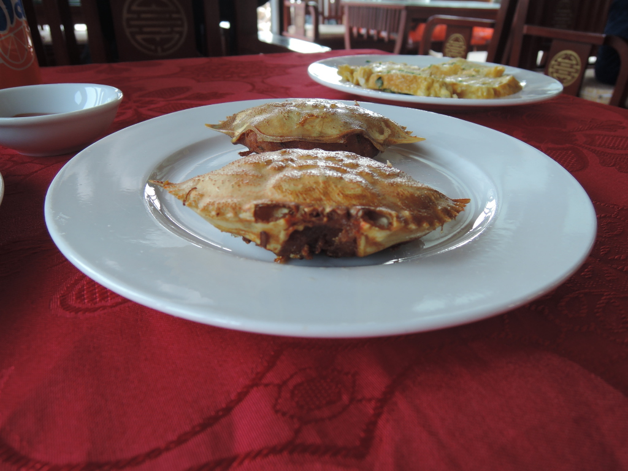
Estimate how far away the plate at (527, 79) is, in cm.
44.7
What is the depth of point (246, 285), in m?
0.226
